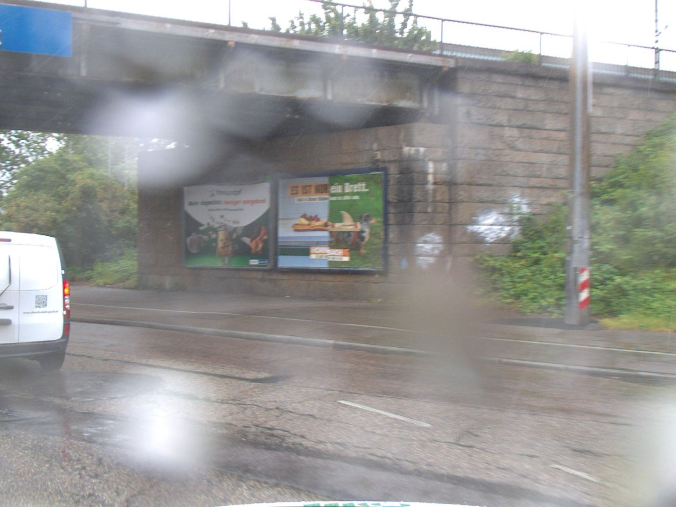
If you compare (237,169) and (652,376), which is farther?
(237,169)

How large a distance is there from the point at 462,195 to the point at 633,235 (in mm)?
4348

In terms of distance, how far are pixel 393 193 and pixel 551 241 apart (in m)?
4.40

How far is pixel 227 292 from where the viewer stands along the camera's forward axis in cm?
2153

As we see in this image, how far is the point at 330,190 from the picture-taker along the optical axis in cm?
1959

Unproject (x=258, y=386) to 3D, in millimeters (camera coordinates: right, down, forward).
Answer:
(-953, 1523, 8165)

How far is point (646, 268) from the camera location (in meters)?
16.4

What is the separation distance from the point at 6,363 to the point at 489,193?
45.1 ft

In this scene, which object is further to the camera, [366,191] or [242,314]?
[366,191]

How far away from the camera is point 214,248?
21918 mm

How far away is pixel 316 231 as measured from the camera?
19812mm

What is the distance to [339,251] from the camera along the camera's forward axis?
63.8 feet

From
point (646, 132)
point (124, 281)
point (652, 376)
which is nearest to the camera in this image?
point (652, 376)

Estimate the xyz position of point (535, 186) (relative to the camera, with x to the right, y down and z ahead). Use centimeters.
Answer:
(555, -181, 1932)

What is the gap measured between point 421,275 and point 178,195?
30.3ft

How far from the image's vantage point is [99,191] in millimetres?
29786

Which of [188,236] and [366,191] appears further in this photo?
[188,236]

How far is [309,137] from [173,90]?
15.7 ft

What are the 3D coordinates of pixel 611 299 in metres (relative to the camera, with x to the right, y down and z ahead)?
(6.26, 1.01, 15.75)

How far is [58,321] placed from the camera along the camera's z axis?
8.30m

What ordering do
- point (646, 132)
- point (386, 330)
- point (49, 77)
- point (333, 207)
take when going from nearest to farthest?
point (386, 330), point (49, 77), point (333, 207), point (646, 132)

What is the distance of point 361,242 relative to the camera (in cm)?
1903

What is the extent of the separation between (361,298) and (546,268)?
501 centimetres
